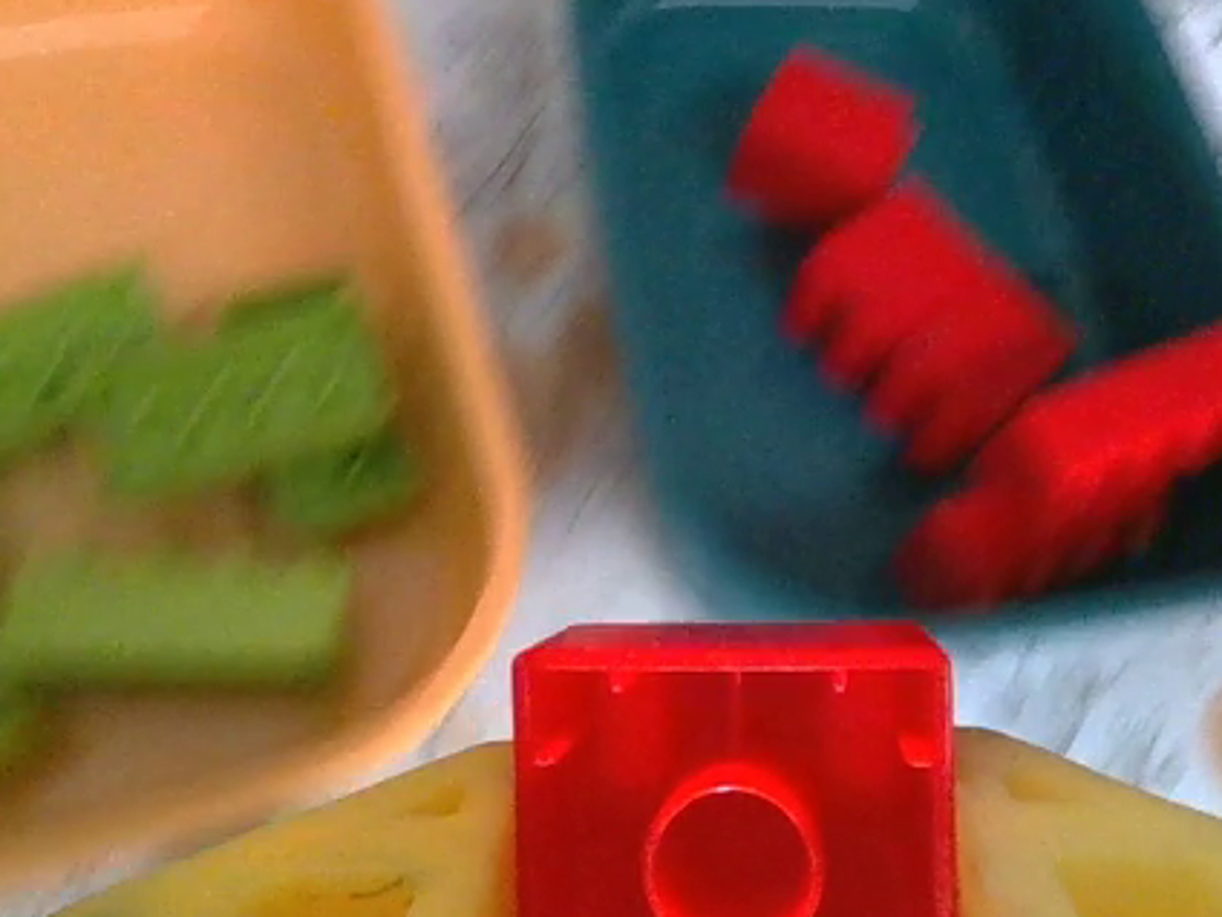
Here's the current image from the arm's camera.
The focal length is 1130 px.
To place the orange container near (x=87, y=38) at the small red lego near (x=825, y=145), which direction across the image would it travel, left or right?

Right.

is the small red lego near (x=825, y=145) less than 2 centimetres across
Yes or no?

No.

